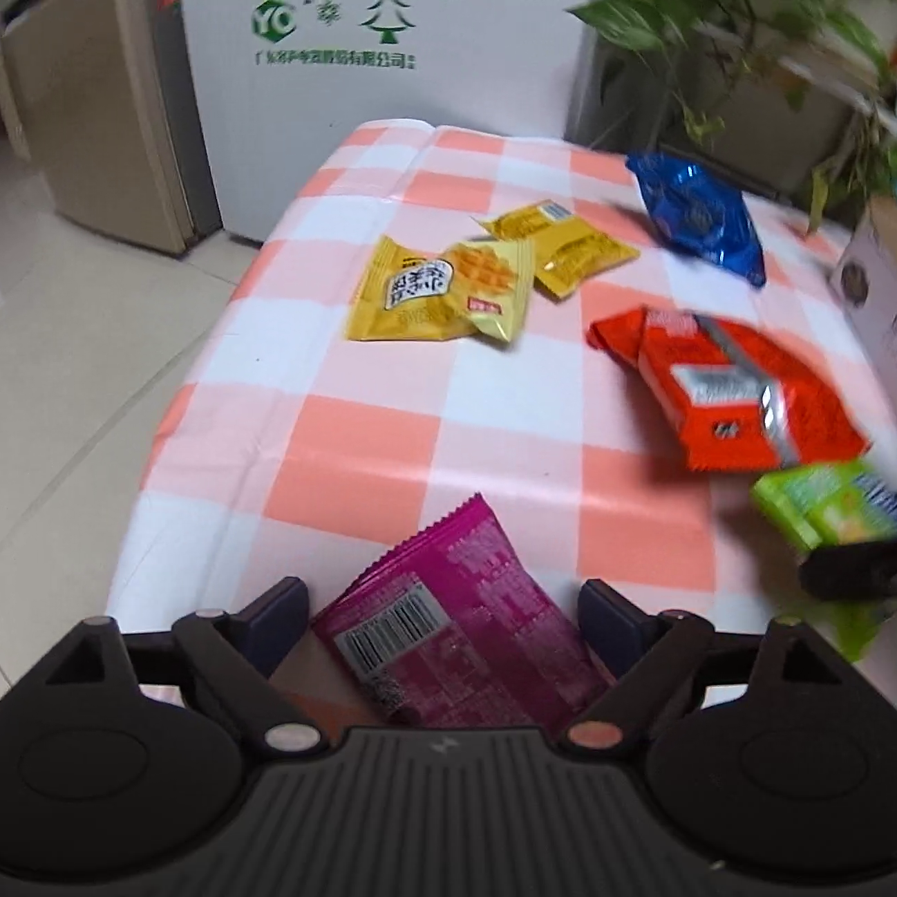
Q1. Distance of the blue packet @ (701, 216) from the lens? A rough figure will do.
A1. Measured from the camera, the blue packet @ (701, 216) is 25 cm away.

Q2. What is the real-world size of the yellow snack packet @ (475, 288) at its longest? A rough figure will do.
A2. The real-world length of the yellow snack packet @ (475, 288) comes to approximately 8 cm.

Q3. From the camera, how far is the pink packet @ (448, 634)? A rough figure will do.
A3. The pink packet @ (448, 634) has a depth from the camera of 14 cm.

